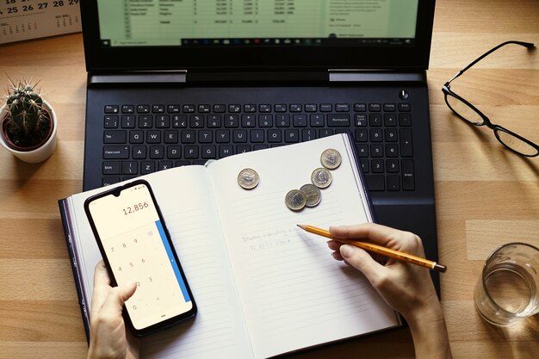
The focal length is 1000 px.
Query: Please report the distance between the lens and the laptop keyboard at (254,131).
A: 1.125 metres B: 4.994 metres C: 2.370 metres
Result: A
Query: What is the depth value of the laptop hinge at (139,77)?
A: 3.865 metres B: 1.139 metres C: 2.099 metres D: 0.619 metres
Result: B
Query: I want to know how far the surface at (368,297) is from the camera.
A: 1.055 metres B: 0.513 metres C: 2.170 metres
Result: A
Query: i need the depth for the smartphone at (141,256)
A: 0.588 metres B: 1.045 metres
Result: B
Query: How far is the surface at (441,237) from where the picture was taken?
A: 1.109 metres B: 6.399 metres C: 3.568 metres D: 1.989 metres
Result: A
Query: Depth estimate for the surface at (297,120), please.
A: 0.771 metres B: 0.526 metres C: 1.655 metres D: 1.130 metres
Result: D
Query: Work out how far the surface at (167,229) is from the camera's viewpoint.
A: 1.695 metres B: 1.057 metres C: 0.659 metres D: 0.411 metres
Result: B
